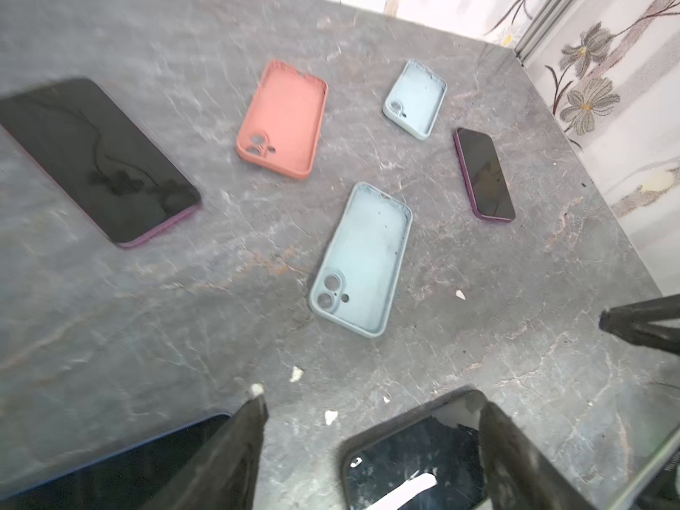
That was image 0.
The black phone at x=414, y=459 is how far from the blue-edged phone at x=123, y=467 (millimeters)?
Roughly 196 mm.
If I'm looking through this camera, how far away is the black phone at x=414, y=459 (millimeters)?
Roughly 228 mm.
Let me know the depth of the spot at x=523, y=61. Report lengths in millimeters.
Roughly 667 mm.
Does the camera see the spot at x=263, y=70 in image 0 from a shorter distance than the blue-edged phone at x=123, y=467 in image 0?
No.
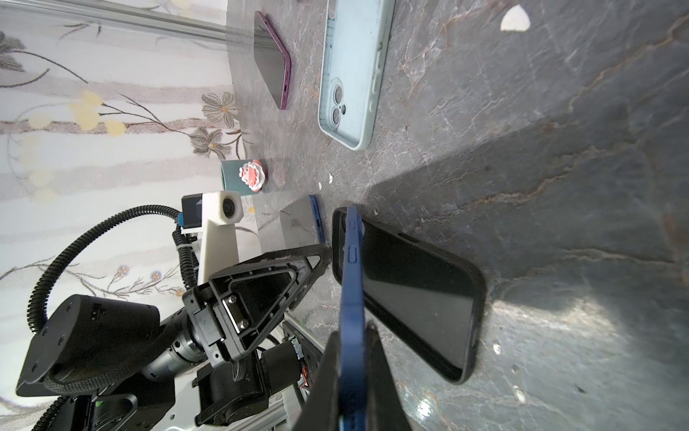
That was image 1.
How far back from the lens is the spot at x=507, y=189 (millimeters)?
Roughly 113 mm.
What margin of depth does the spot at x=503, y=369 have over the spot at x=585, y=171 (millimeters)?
Roughly 37 mm.
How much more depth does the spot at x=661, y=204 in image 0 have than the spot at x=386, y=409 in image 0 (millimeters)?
Roughly 230 mm.
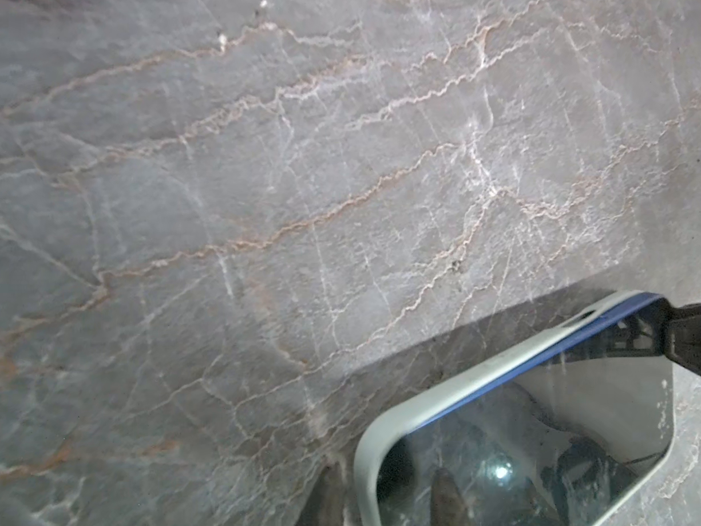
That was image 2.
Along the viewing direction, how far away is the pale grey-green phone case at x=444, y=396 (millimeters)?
Roughly 107 mm.
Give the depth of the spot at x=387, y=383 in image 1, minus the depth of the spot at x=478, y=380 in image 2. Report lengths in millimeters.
-43 mm.
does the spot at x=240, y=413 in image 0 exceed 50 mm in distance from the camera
Yes.
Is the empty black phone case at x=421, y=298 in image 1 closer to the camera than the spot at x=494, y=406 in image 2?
No.
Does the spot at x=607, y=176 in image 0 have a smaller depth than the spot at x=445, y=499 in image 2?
No.
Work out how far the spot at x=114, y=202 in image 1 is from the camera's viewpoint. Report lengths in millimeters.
Roughly 576 mm.
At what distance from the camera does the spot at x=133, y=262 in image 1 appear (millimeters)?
Roughly 581 mm.
